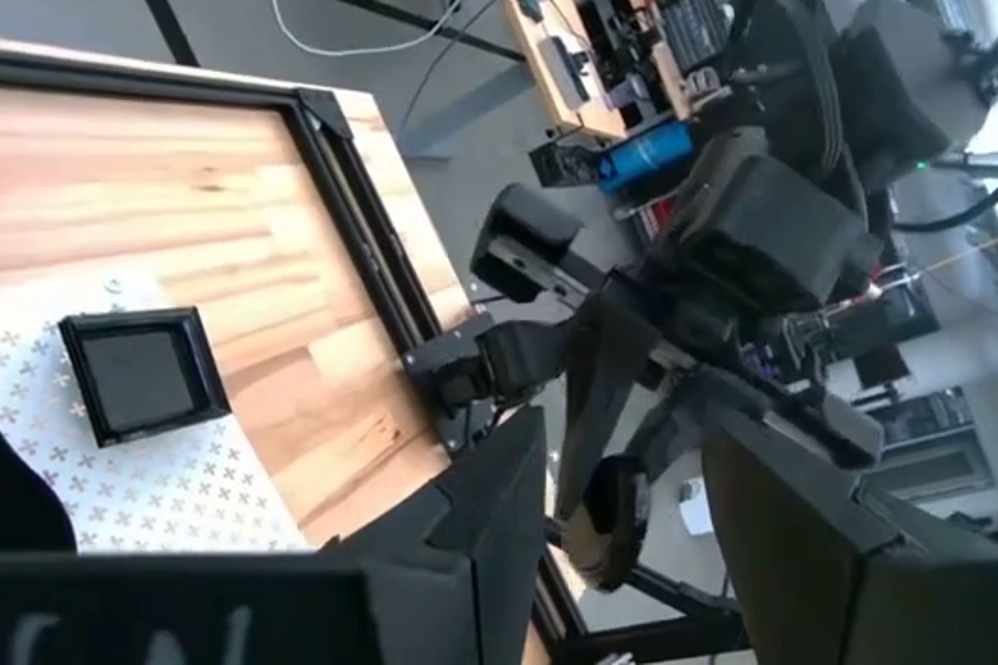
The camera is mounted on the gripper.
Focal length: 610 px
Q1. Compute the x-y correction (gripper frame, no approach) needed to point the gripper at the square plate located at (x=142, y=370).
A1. 0.225 metres left, 0.065 metres down

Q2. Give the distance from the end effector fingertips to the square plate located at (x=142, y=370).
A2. roughly 0.294 metres

